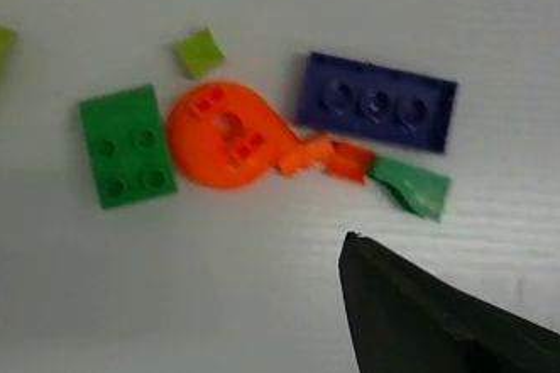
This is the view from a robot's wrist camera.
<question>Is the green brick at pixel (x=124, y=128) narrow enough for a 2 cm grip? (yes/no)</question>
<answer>No</answer>
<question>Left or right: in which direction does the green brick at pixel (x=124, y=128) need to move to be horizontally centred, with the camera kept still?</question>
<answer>Right</answer>
